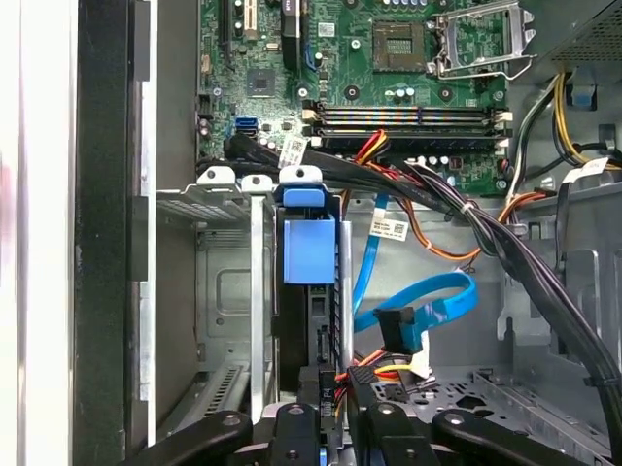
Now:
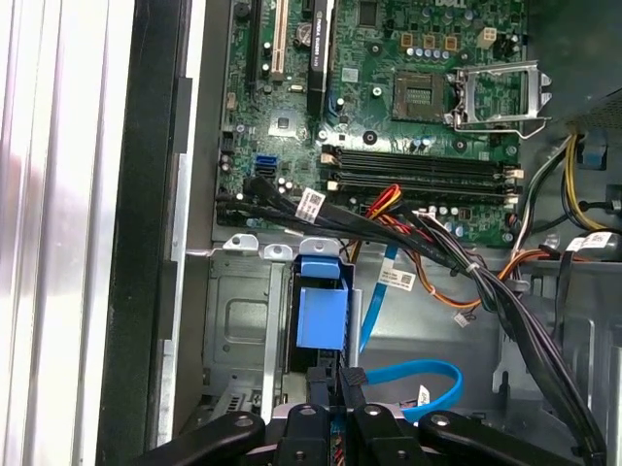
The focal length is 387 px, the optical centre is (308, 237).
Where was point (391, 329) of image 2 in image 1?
[388, 289]
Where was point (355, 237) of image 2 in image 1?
[342, 186]
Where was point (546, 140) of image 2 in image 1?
[533, 83]
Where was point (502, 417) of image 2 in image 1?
[510, 372]
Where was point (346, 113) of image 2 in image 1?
[325, 68]
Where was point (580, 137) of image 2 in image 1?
[568, 75]
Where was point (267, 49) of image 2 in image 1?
[239, 6]
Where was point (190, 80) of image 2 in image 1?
[148, 3]
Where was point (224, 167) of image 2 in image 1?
[203, 131]
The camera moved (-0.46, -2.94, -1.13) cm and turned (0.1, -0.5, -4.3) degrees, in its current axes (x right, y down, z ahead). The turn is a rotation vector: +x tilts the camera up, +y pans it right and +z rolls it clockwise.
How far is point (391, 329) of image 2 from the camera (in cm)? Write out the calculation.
Match in image 1: (388, 289)
Lens distortion: small
With the camera's turn undone = (388, 289) rotated by (-0.1, 0.5, 4.3) degrees = (387, 296)
Shift in y = 296 - 329 = -33 px
Pixels from centre = 296 - 237 = 59 px
Depth = (focal length · move down - pixels from centre · move ahead) / shift = (387 · (-2.94) - 59 · (-1.13)) / (-33) = (-1137.78 - (-66.67)) / (-33) = -1071.11 / (-33) = 32.5 cm
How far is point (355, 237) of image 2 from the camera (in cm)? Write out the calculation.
Match in image 1: (342, 186)
Lens distortion: small
With the camera's turn undone = (342, 186) rotated by (-0.1, 0.5, 4.3) degrees = (349, 189)
Shift in y = 189 - 237 = -48 px
Pixels from centre = 189 - 237 = -48 px
Depth = (focal length · move down - pixels from centre · move ahead) / shift = (387 · (-2.94) - (-48) · (-1.13)) / (-48) = (-1137.78 - 54.24) / (-48) = -1192.02 / (-48) = 24.8 cm
